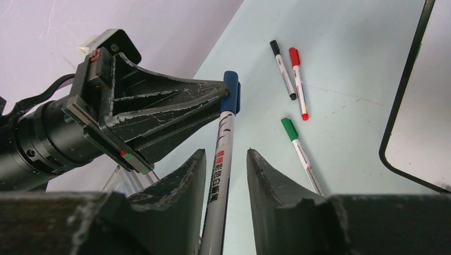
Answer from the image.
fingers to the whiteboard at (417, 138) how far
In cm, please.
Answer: About 18.3cm
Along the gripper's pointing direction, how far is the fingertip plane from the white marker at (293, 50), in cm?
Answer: About 27.3cm
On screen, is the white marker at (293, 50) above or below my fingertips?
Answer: Above
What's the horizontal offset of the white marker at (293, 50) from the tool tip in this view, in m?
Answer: 0.115m to the right
